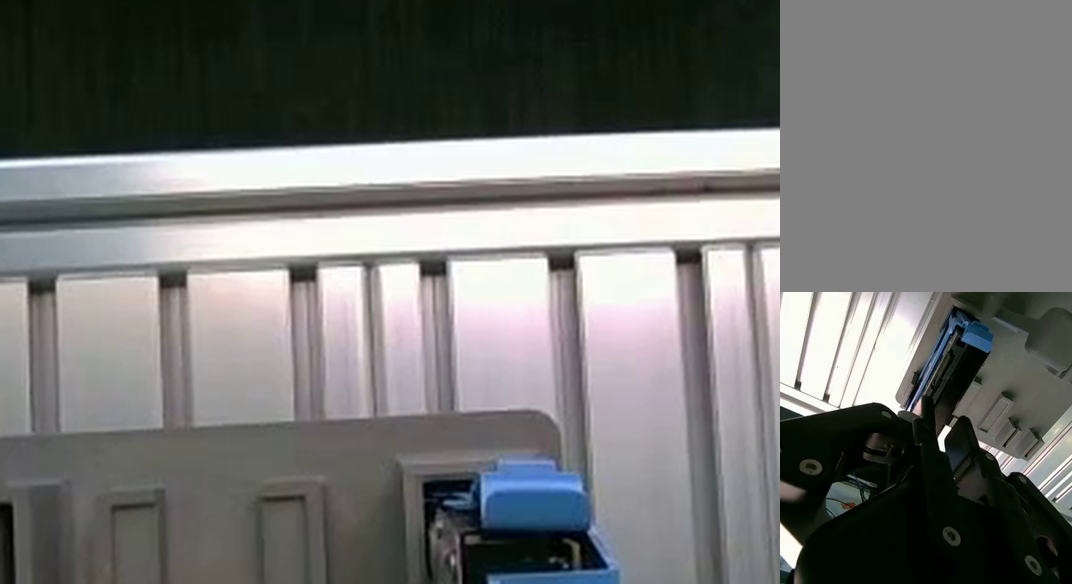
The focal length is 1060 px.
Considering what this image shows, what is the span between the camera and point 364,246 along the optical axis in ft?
1.08

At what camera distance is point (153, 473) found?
30.9cm

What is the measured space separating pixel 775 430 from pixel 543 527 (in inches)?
7.31

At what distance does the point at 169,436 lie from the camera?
312 millimetres

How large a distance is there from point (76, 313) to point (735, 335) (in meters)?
0.20

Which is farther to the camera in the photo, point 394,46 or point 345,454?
point 394,46

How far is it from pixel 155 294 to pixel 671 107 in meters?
0.96

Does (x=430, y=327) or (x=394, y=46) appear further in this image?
(x=394, y=46)

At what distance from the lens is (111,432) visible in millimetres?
313

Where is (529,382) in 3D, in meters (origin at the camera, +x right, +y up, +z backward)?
(0.043, -0.028, -0.320)

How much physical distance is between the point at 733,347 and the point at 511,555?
186 mm

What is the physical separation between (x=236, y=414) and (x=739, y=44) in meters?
1.03

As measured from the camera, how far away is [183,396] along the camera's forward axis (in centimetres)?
32.4

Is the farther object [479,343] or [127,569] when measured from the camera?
[479,343]

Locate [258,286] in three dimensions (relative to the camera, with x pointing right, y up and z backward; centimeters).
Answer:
(-4.0, 0.1, -32.7)

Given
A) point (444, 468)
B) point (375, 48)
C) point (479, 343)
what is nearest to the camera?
point (444, 468)

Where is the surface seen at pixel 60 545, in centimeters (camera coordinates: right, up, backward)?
(-9.4, -7.3, -30.3)

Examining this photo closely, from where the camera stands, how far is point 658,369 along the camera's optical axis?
320 millimetres

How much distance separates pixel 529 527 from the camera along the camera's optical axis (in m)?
0.16

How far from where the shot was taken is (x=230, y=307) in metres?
0.33

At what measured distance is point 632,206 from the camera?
1.081 feet

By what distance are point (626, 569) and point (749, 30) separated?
102.1 centimetres

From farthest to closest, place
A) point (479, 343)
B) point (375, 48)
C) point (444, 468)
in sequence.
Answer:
point (375, 48)
point (479, 343)
point (444, 468)
